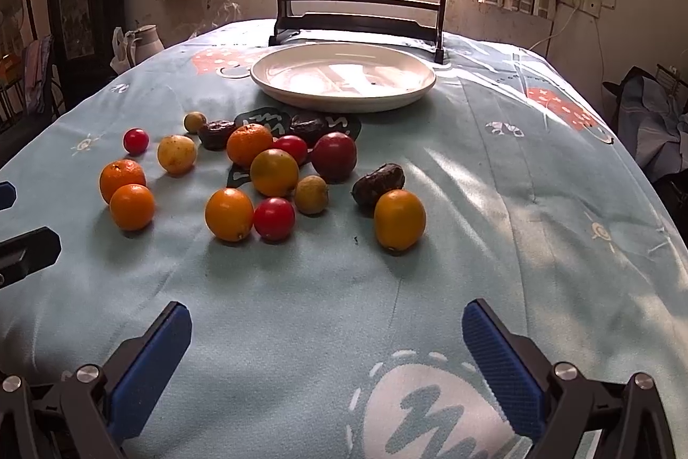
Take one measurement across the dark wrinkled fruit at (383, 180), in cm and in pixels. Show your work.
Actual span ≈ 4.2 cm
Opposite edges: (356, 201), (401, 168)
Span in pixels = √((401 - 356)² + (201 - 168)²) = 56 px
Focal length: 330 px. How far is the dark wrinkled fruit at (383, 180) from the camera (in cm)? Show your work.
Distance = focal length × actual span / span in pixels = 330 × 4.2 / 56 = 24.8 cm
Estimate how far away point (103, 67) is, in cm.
128.7
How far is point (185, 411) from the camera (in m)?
0.129
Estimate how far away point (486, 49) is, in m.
0.660
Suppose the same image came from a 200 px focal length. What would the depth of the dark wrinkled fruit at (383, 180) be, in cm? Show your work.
Distance = focal length × actual span / span in pixels = 200 × 4.2 / 56 = 15.0 cm
